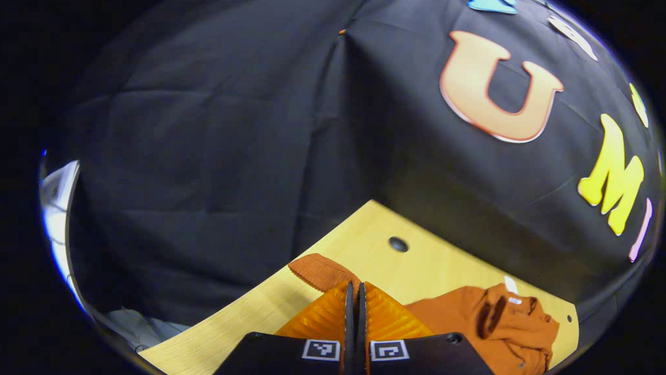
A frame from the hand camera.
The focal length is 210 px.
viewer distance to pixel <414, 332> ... 67 mm
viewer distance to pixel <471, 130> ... 349 mm
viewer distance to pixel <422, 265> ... 386 mm
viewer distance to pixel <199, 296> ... 595 mm
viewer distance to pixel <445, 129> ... 375 mm
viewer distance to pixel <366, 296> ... 109 mm
